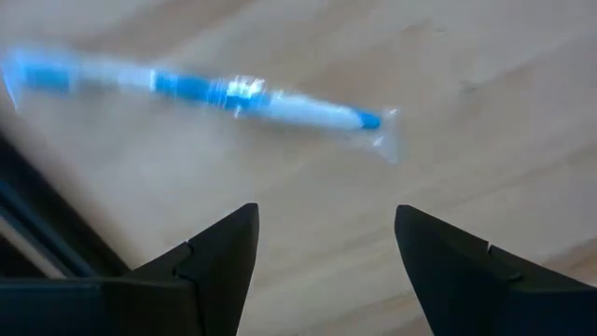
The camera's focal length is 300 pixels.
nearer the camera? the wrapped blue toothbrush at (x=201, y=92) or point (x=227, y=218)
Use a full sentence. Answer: Comparing the wrapped blue toothbrush at (x=201, y=92) with point (x=227, y=218), the nearer to the camera is point (x=227, y=218).
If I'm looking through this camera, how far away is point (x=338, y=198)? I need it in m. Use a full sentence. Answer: The estimated depth of point (x=338, y=198) from the camera is 0.188 meters.
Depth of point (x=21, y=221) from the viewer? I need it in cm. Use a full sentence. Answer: Point (x=21, y=221) is at a depth of 17.7 centimeters.
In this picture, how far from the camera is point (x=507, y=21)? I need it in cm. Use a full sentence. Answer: The z-distance from the camera to point (x=507, y=21) is 15.1 centimeters.
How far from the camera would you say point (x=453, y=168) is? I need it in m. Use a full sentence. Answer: Point (x=453, y=168) appears at a camera distance of 0.181 meters.
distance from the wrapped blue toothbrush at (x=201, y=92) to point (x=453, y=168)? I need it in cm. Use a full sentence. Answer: The wrapped blue toothbrush at (x=201, y=92) and point (x=453, y=168) are 15.1 centimeters apart.
